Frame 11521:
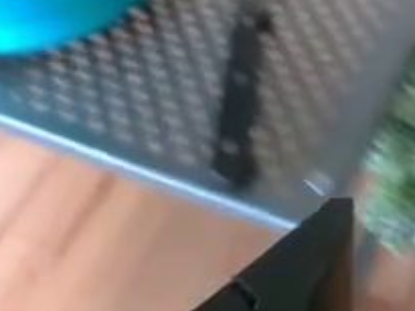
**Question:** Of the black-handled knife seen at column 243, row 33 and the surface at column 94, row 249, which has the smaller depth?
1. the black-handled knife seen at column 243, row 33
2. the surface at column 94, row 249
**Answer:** 1

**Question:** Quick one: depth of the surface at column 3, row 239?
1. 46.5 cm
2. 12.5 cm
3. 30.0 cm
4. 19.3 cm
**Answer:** 1

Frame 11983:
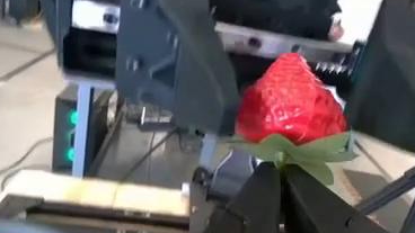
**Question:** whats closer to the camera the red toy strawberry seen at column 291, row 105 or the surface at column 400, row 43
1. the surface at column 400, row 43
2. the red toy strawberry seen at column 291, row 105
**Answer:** 2

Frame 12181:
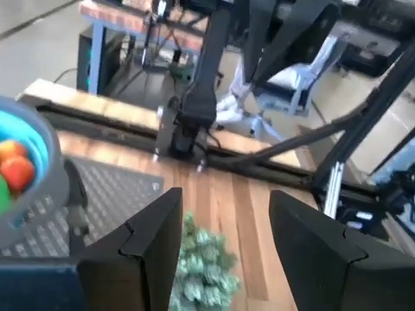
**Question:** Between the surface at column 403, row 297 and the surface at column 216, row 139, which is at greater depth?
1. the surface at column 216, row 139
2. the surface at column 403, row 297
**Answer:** 1

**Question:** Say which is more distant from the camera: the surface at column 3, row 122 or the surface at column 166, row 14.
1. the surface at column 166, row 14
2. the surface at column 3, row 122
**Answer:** 1

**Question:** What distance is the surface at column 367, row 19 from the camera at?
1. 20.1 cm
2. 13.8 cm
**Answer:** 1

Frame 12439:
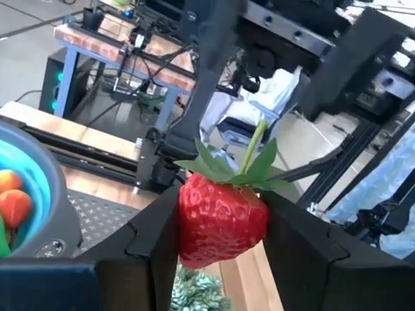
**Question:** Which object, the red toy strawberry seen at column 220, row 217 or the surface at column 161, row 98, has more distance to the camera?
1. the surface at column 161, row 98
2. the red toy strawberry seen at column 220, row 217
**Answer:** 1

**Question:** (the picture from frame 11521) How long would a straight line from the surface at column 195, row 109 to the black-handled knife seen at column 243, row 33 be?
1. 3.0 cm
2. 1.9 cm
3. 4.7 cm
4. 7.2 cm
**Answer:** 3

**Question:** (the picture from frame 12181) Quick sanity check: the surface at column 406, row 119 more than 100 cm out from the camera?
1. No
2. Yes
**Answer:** 2

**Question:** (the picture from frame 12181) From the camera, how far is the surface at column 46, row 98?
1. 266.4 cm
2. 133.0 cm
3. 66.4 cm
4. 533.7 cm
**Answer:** 3

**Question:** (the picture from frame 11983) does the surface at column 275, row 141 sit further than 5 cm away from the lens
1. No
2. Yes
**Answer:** 2

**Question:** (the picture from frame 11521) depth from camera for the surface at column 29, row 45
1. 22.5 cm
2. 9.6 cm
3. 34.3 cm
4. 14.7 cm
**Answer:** 3

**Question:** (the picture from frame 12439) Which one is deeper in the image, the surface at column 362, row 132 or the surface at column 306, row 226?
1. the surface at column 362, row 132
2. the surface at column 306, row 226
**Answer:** 1

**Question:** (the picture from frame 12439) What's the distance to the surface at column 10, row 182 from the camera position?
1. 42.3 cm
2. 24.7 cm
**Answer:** 2

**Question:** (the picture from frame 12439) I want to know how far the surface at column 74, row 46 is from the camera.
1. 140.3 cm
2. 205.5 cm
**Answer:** 1

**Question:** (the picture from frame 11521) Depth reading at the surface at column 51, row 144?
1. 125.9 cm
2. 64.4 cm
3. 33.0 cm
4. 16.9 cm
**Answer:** 3

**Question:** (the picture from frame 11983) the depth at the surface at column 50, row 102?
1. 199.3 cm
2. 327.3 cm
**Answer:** 2

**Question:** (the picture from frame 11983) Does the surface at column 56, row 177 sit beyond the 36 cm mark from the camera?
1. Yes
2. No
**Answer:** 1

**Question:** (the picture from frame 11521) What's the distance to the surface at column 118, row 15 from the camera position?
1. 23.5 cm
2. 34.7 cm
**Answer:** 2

